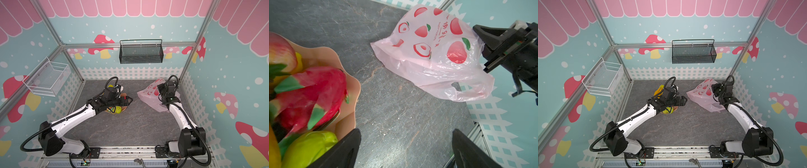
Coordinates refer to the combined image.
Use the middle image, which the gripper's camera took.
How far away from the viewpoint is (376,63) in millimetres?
339

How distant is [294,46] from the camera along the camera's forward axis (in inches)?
7.69

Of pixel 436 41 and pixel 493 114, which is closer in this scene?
pixel 436 41

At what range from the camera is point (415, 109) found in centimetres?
37.4

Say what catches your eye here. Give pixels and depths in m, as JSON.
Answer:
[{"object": "plastic bag", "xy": [429, 48], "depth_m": 0.260}, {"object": "wavy-edged dish", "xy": [350, 87], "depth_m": 0.227}]

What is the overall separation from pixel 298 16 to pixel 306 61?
0.150m

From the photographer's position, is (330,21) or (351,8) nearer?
(330,21)

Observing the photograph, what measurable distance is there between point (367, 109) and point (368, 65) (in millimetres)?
135

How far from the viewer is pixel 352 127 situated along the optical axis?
0.653ft

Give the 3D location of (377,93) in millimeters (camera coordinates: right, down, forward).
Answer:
(-92, 38, 313)

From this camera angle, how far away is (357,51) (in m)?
0.313

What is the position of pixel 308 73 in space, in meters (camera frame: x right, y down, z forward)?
(-0.162, -0.011, 0.157)

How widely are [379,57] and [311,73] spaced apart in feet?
0.685

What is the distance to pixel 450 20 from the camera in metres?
0.265

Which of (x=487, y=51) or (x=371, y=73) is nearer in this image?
(x=487, y=51)

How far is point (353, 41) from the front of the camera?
1.035ft

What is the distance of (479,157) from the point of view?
61 millimetres

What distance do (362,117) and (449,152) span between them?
398mm
